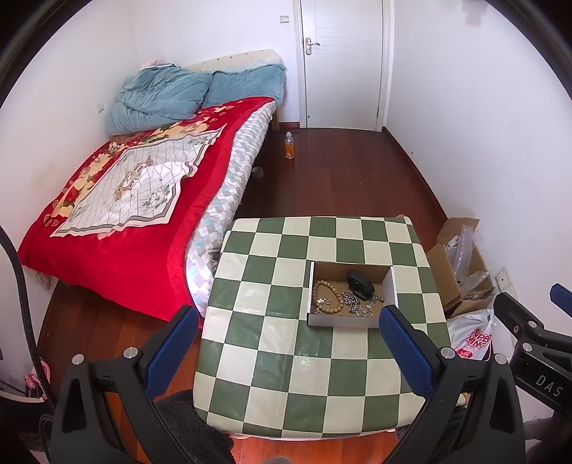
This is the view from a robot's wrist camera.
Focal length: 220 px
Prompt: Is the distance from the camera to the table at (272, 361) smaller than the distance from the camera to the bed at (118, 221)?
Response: Yes

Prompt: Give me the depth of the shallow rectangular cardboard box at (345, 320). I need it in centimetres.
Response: That's 39.6 cm.

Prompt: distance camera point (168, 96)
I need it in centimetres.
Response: Maybe 133.4 cm.

